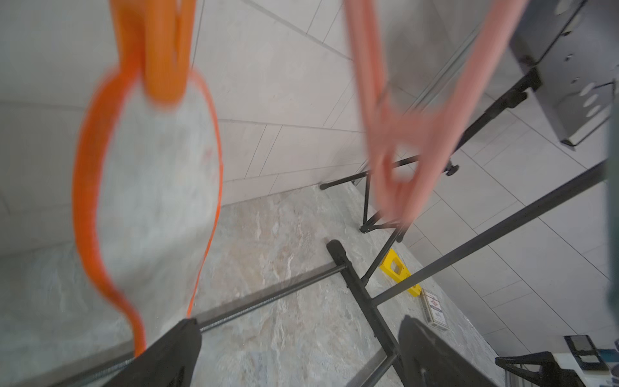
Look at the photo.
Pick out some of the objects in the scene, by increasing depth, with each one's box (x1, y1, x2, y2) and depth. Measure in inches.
- black metal rack: [53, 68, 605, 387]; 18.3 in
- white box: [421, 289, 449, 331]; 22.4 in
- yellow plastic object: [380, 249, 422, 297]; 24.8 in

